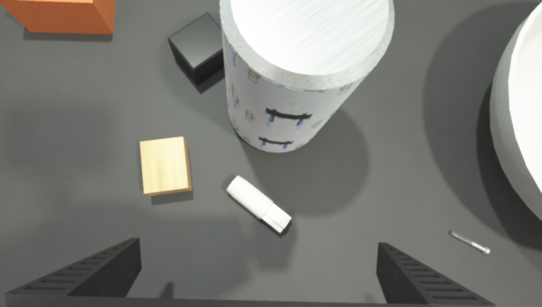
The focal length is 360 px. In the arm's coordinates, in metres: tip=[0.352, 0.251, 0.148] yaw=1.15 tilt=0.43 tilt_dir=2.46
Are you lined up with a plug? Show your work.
Plug: at (258, 203)
Going straight down, the gripper lands at: (251, 245)
Gap right in the picture: about 0.004 m
Gap up in the picture: about 0.026 m
Picture right, in the arm's axes = (cos(yaw), sin(yaw)) = (cos(1.15), sin(1.15)) = (0.408, 0.913)
Picture up, in the arm's axes = (-sin(yaw), cos(yaw)) = (-0.913, 0.408)
Move = gap right * picture right + gap up * picture up = 0.004 * (0.408, 0.913) + 0.026 * (-0.913, 0.408) = (-0.022, 0.014) m
New position = tip + move = (0.352, 0.251) + (-0.022, 0.014) = (0.330, 0.265) m
Distance to move = sqrt((-0.022)^2 + 0.014^2) = 0.026 m
Lined up (within 0.02 m)? 0.026 >= 0.02, so no
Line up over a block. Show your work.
Block: at (165, 166)
Going straight down, the gripper lands at: (251, 245)
Gap right in the picture: about -0.054 m
Gap up in the picture: about 0.046 m
Picture right, in the arm's axes = (cos(yaw), sin(yaw)) = (cos(1.15), sin(1.15)) = (0.408, 0.913)
Picture up, in the arm's axes = (-sin(yaw), cos(yaw)) = (-0.913, 0.408)
Move = gap right * picture right + gap up * picture up = -0.054 * (0.408, 0.913) + 0.046 * (-0.913, 0.408) = (-0.064, -0.031) m
New position = tip + move = (0.352, 0.251) + (-0.064, -0.031) = (0.288, 0.220) m
Distance to move = sqrt((-0.064)^2 + (-0.031)^2) = 0.071 m
Lined up already (within 0.02 m)? 0.071 >= 0.02, so no
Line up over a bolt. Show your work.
Bolt: at (470, 242)
Going straight down, the gripper lands at: (251, 245)
Gap right in the picture: about 0.147 m
Gap up in the picture: about 0.004 m
Picture right, in the arm's axes = (cos(yaw), sin(yaw)) = (cos(1.15), sin(1.15)) = (0.408, 0.913)
Picture up, in the arm's axes = (-sin(yaw), cos(yaw)) = (-0.913, 0.408)
Move = gap right * picture right + gap up * picture up = 0.147 * (0.408, 0.913) + 0.004 * (-0.913, 0.408) = (0.056, 0.136) m
New position = tip + move = (0.352, 0.251) + (0.056, 0.136) = (0.408, 0.387) m
Distance to move = sqrt(0.056^2 + 0.136^2) = 0.147 m
Lined up already (within 0.02 m)? 0.147 >= 0.02, so no
